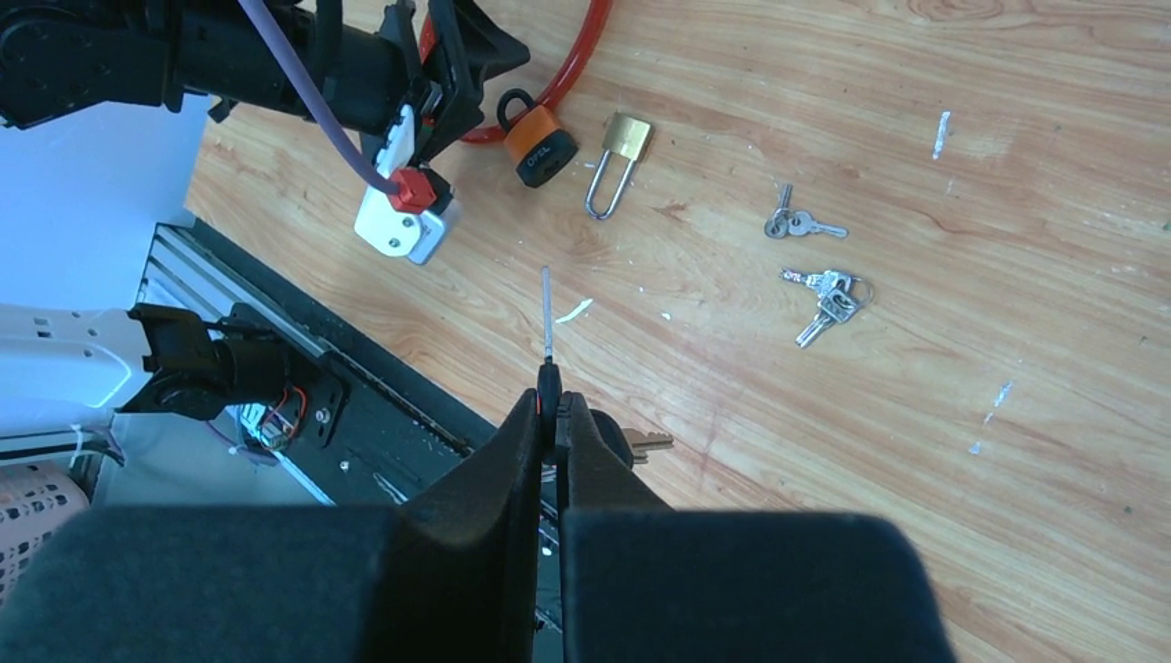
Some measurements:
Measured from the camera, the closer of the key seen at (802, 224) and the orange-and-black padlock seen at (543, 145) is the key.
